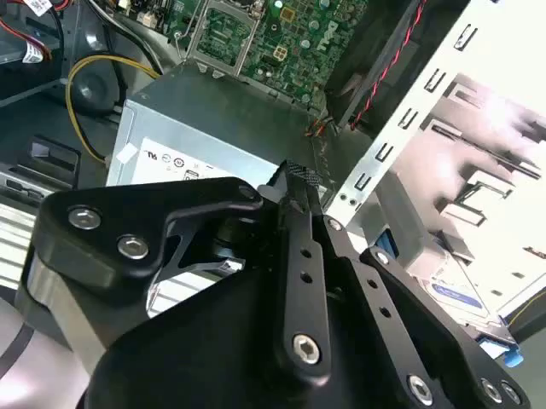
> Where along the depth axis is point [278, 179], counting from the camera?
The range from the camera to point [278, 179] is 16.1 cm.
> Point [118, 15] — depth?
From the lens, point [118, 15] is about 30.0 cm away.
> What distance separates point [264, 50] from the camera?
The camera sees point [264, 50] at a depth of 30.8 cm.
